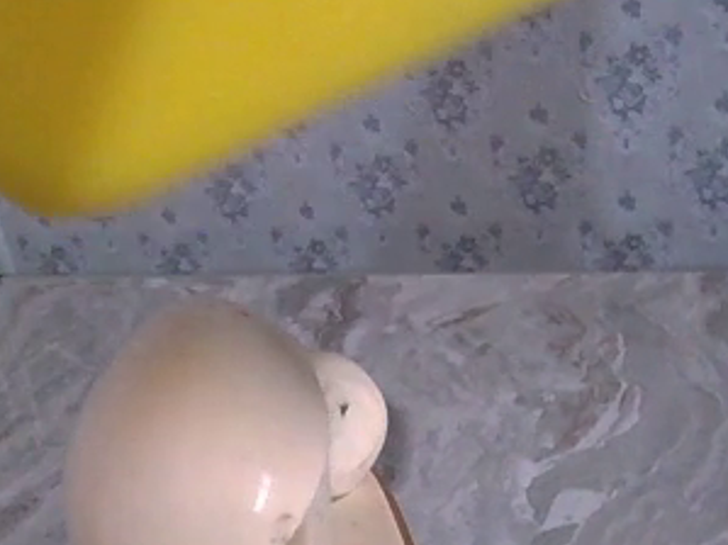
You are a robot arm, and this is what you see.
[request] Which one is deeper in the image, the spot at pixel (x=588, y=521) or the spot at pixel (x=561, y=378)?
[reply] spot at pixel (x=561, y=378)
[request] Quick one: depth of the spot at pixel (x=685, y=305)? (in meters)
[reply] 0.578
[request] What is the depth value of the spot at pixel (x=502, y=217)? (in meters)
[reply] 0.708
[request] Give me the range from the camera to the spot at pixel (x=59, y=444). (in meters)
[reply] 0.516
[request] is the camera less than 0.4 metres away from the spot at pixel (x=217, y=237)
Answer yes or no.
[reply] no
[request] Let me know the depth of the spot at pixel (x=405, y=254). (in meters)
[reply] 0.739
